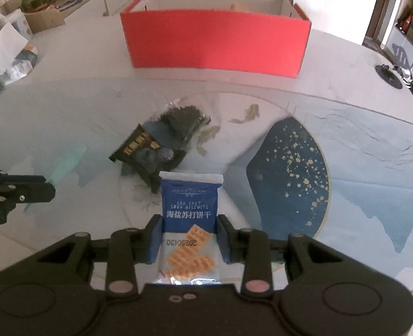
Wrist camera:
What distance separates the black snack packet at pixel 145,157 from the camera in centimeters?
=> Around 23.1cm.
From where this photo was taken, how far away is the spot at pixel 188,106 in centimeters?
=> Around 28.3cm.
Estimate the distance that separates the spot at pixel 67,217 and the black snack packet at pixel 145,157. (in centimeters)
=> Around 11.6cm.
